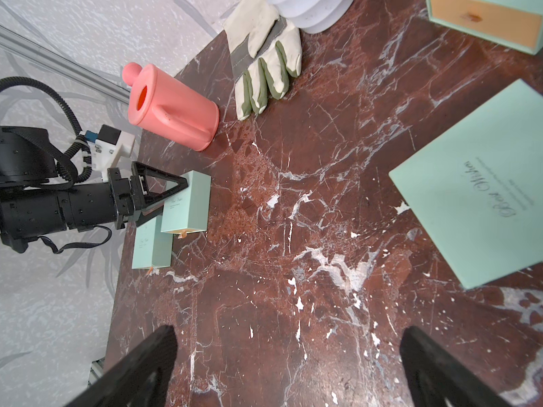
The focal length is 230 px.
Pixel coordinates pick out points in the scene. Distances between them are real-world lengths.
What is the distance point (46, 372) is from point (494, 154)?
92.7 cm

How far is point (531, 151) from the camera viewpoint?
126 mm

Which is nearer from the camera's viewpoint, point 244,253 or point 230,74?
point 244,253

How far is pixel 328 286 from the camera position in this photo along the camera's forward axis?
234mm

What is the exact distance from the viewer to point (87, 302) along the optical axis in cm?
66.1

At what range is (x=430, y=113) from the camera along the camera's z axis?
197mm

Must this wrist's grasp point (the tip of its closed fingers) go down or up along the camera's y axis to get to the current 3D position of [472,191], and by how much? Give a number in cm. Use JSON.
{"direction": "up", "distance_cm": 5.8}

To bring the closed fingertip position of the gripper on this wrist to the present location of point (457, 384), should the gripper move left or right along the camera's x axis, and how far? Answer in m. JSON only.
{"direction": "right", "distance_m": 0.046}

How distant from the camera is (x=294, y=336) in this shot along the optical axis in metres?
0.249

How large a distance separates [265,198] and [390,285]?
183 millimetres

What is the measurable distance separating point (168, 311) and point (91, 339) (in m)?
0.408

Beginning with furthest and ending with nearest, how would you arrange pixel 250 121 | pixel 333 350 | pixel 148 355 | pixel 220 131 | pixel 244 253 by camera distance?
pixel 220 131 → pixel 250 121 → pixel 244 253 → pixel 333 350 → pixel 148 355

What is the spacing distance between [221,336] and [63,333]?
0.565m

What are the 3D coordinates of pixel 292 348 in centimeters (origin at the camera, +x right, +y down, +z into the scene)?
(2.3, 14.8, 24.8)

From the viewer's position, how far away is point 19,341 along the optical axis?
0.570m

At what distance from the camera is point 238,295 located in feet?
1.049

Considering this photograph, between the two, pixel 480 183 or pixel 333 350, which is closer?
pixel 480 183

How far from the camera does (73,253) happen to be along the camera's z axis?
65.1cm

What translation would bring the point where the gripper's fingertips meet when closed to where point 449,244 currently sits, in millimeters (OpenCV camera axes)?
(112, -25, 50)

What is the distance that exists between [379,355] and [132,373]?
0.194m

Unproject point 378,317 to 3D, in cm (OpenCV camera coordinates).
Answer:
(9.5, 9.5, 19.7)

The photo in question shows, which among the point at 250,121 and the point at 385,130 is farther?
the point at 250,121

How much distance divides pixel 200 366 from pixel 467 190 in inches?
15.27

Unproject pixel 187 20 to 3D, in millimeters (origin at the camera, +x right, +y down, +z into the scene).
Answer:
(-184, -377, 521)

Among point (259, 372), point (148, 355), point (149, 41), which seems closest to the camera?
point (148, 355)

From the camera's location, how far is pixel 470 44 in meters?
0.185

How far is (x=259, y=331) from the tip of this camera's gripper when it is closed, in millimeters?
213
